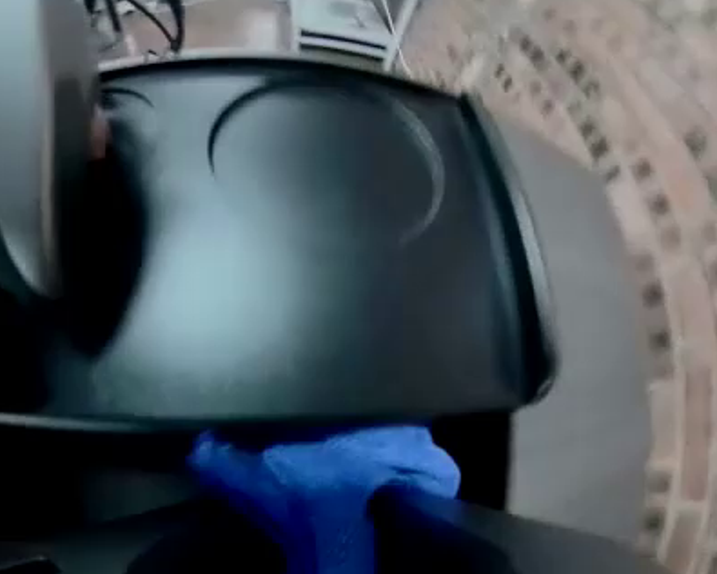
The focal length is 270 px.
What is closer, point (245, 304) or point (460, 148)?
point (245, 304)

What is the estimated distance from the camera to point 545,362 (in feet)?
0.261

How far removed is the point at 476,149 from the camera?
0.370 ft

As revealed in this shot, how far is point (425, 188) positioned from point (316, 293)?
0.054 meters

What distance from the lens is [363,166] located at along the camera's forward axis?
0.293 ft

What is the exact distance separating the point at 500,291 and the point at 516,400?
0.036m

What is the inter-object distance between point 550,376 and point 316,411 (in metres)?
0.076

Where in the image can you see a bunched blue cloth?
(327, 507)

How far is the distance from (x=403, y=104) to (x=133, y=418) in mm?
143

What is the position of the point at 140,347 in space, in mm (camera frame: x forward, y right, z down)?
(51, -50, 12)

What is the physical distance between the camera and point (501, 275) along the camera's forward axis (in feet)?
0.302

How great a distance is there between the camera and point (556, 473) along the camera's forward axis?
0.161 m

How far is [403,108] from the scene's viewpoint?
10.9 cm

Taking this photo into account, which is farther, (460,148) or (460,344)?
(460,148)

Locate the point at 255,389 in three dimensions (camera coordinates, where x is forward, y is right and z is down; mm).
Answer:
(61, -25, 25)

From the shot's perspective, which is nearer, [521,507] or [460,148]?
[460,148]

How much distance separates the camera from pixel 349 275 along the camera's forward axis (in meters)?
0.074

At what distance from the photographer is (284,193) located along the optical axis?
0.076 metres
